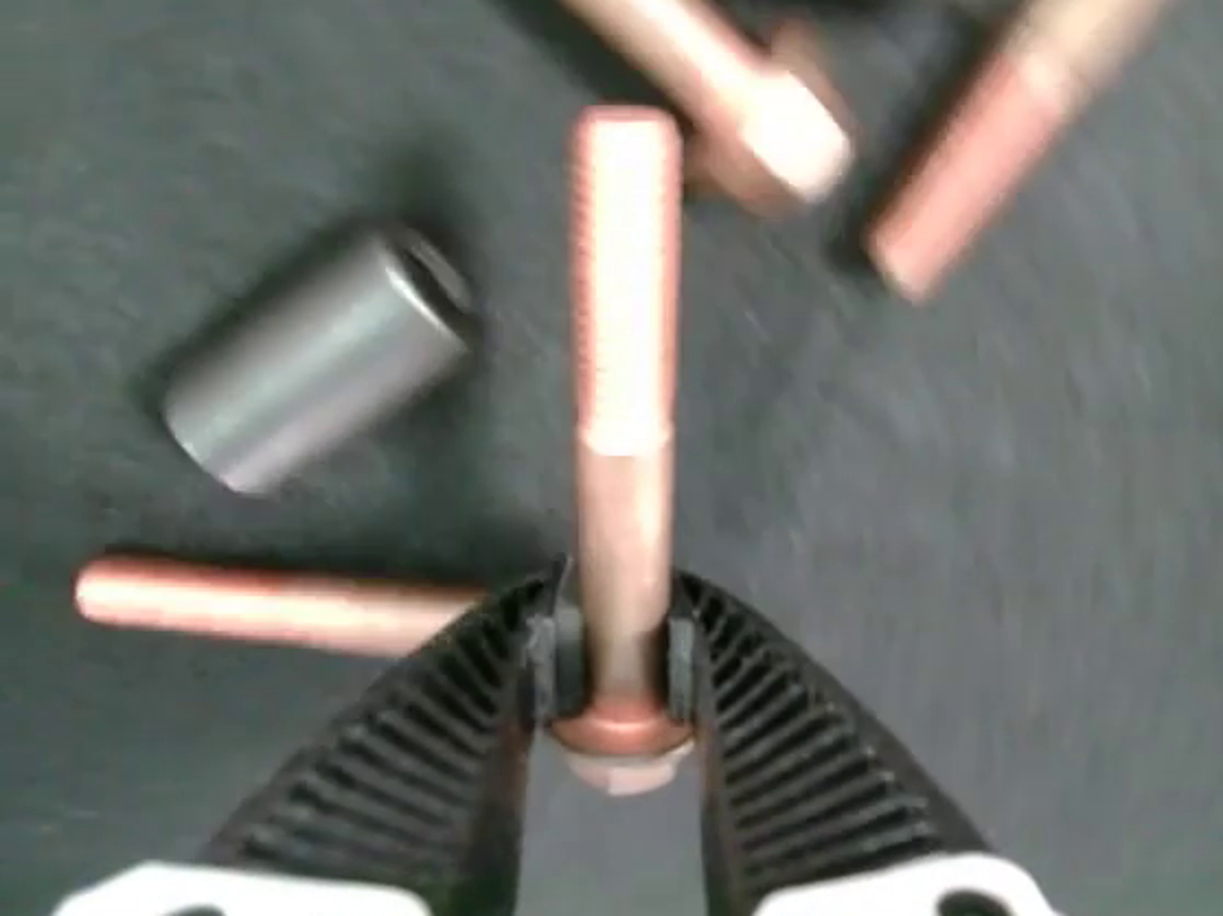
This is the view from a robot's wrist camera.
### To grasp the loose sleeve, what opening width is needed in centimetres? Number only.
1.8

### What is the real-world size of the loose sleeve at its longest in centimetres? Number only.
3.8

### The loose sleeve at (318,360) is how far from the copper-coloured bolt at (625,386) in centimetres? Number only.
3.6

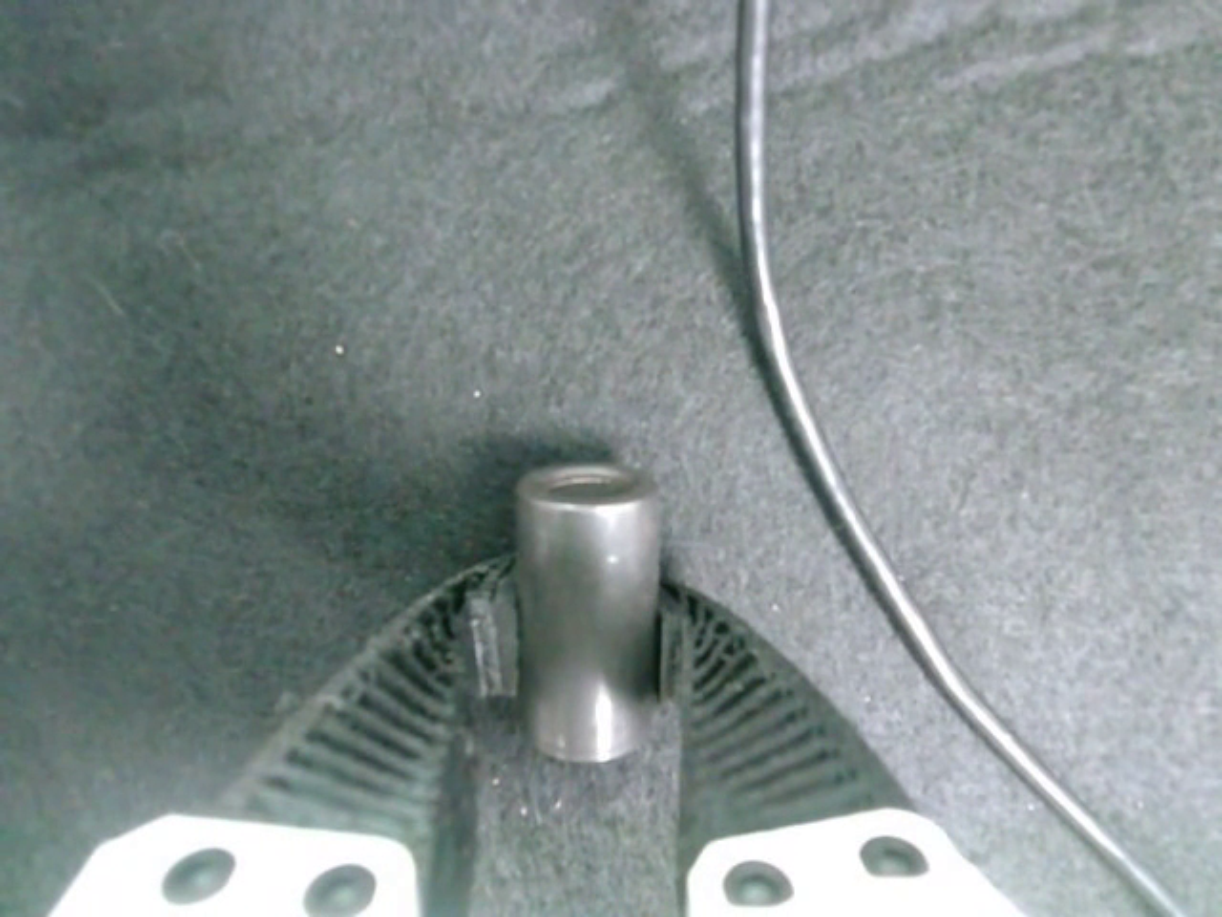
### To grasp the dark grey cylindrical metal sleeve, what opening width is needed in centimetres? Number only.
1.8

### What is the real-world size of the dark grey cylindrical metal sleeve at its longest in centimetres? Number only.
3.9

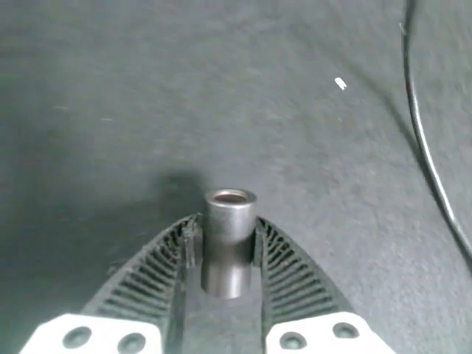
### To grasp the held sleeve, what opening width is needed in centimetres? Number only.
1.8

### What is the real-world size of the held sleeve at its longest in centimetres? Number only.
4.0

